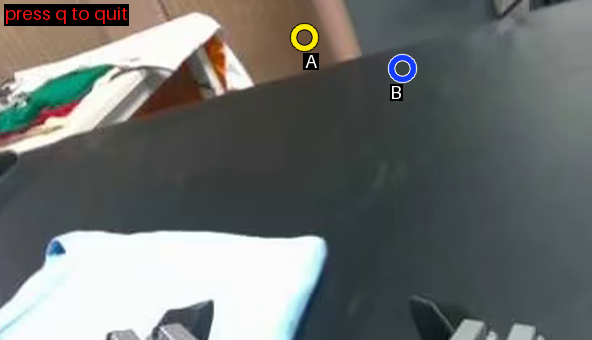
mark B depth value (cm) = 56.0
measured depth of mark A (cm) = 206.4
